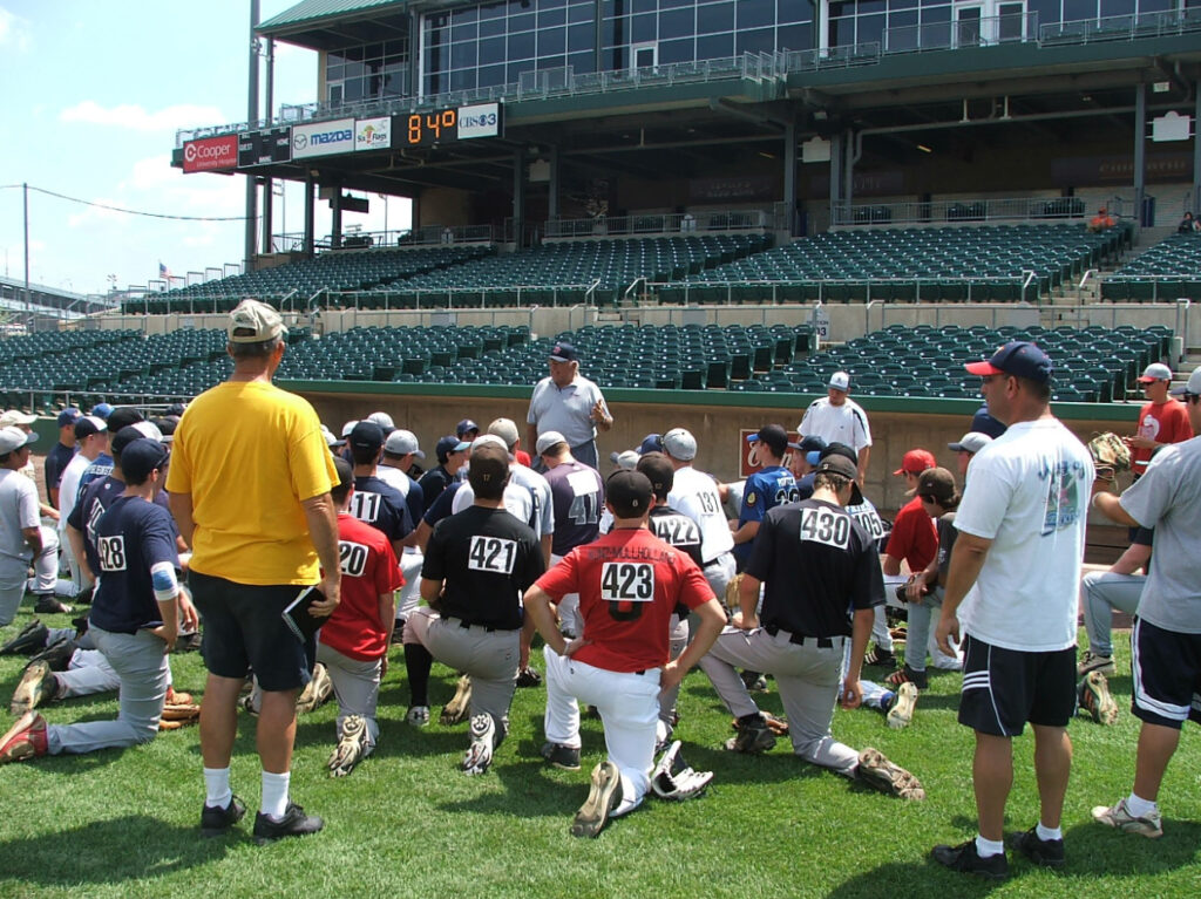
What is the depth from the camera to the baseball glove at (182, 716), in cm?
581.6
